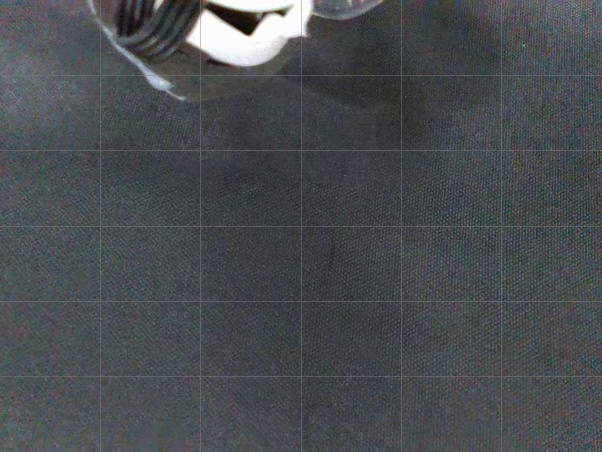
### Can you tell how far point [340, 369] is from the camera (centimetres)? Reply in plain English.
Estimated at 13.3 centimeters.

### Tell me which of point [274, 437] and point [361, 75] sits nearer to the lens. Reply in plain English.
Point [274, 437], I think.

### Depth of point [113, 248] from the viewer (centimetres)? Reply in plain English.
I'd estimate 13.9 centimeters.

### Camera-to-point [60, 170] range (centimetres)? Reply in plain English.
Point [60, 170] sits about 14.4 centimeters away.

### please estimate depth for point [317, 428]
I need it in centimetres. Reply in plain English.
Looks like 12.8 centimeters.

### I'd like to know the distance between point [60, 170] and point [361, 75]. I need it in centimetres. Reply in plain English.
8.3 centimeters

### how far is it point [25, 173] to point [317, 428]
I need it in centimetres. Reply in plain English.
They're about 9.4 centimeters apart.

